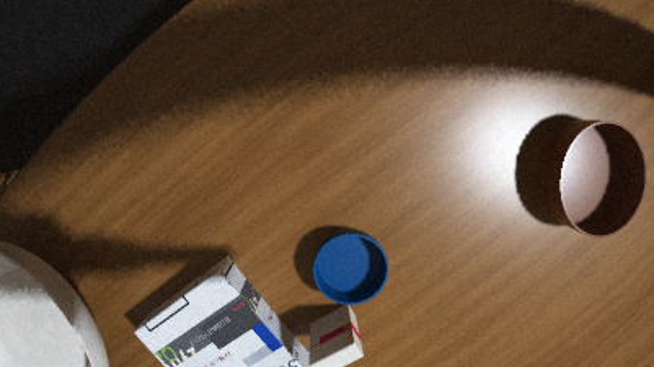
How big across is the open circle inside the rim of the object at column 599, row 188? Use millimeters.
About 81 millimetres.
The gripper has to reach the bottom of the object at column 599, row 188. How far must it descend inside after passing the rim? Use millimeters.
About 30 millimetres.
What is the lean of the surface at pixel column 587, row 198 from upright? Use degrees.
About 90 deg.
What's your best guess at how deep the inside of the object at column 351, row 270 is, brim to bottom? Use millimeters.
About 16 millimetres.
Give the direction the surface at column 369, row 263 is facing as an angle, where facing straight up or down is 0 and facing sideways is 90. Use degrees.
About 0 deg.
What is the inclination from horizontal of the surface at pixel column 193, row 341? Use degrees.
About 0 deg.
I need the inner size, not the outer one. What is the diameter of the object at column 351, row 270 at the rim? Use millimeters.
About 47 millimetres.
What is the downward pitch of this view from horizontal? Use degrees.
About 81 deg.
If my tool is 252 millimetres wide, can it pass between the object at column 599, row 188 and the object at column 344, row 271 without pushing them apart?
Nope.
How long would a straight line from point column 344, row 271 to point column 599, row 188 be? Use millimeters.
About 212 millimetres.
